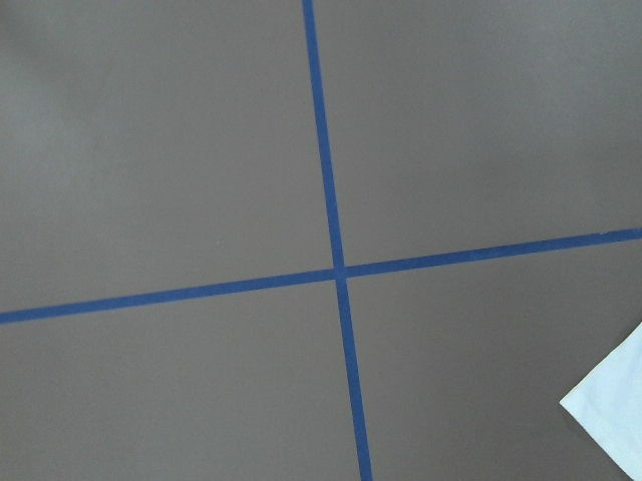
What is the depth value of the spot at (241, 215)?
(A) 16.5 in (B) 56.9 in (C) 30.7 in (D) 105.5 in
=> A
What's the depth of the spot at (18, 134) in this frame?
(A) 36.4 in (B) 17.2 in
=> B
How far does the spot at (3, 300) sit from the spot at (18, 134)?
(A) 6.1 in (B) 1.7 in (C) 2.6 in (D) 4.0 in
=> A
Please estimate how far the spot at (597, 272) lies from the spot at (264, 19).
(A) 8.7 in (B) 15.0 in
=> B
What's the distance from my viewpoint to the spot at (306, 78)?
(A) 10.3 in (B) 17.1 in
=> B
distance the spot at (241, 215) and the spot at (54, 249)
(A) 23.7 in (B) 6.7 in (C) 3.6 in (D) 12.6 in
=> B
